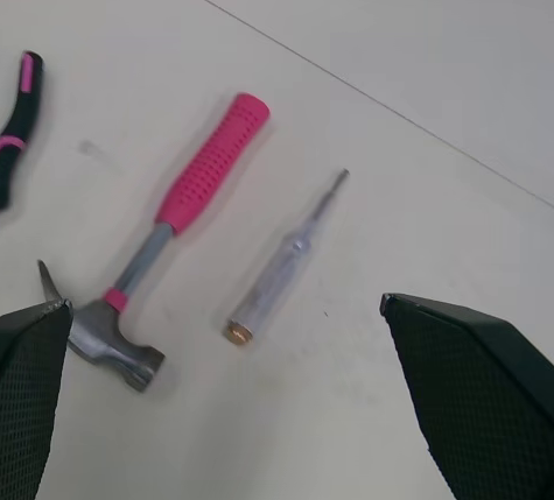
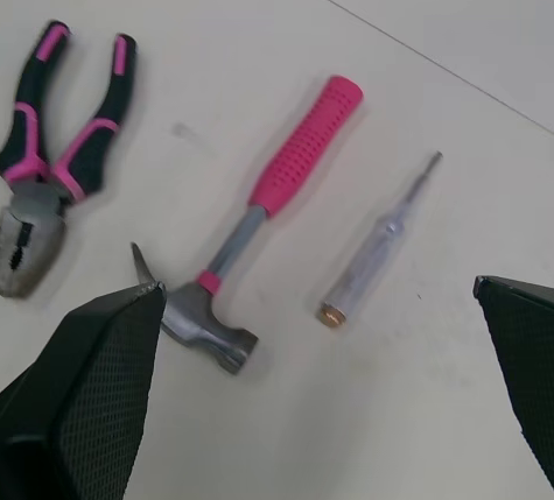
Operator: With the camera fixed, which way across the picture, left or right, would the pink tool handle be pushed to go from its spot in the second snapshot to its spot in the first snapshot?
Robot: Left
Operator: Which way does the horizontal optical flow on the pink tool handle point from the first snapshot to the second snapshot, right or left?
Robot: Right
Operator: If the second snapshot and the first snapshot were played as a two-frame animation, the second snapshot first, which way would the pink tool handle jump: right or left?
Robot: Left
